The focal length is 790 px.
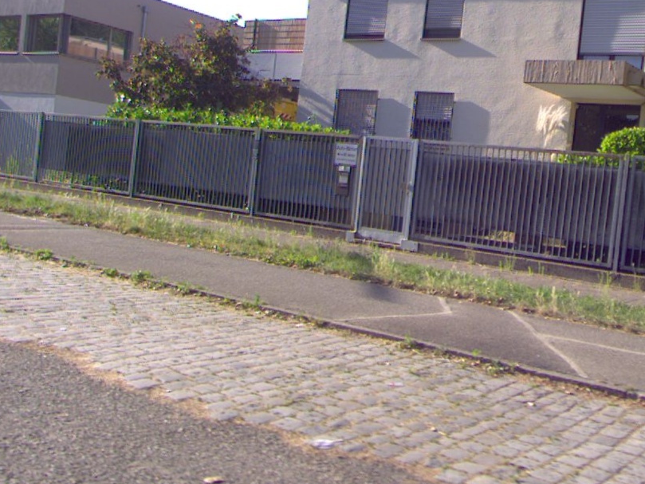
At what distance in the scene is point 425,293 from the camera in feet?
32.3

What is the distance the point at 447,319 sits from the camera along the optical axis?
315 inches

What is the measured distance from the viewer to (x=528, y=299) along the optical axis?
9.43 meters

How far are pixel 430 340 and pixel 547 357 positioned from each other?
105 centimetres

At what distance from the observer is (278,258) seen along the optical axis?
1177cm

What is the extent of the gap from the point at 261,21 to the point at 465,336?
22487mm

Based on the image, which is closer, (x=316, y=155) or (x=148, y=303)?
(x=148, y=303)

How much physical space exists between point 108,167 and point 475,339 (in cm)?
1593

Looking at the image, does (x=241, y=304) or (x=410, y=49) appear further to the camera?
(x=410, y=49)

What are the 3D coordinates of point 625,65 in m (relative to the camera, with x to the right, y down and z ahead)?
(6.09, -3.45, 15.07)

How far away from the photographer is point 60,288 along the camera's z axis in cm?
861

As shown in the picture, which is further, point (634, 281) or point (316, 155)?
point (316, 155)

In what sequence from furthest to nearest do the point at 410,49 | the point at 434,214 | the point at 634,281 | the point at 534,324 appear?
the point at 410,49
the point at 434,214
the point at 634,281
the point at 534,324

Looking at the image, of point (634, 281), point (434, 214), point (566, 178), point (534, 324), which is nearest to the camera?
point (534, 324)

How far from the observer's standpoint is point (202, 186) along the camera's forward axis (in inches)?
740

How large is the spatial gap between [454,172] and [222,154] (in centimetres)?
621

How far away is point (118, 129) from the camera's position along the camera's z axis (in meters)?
21.1

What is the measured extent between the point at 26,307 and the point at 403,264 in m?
6.01

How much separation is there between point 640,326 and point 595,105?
10.8 m

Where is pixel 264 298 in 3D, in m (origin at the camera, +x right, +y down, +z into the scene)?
(-0.57, 0.56, 8.38)

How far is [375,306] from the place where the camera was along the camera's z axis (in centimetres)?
860

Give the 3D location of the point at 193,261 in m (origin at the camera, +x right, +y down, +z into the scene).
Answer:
(-1.68, 0.25, 11.13)

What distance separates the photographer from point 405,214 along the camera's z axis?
49.3 feet
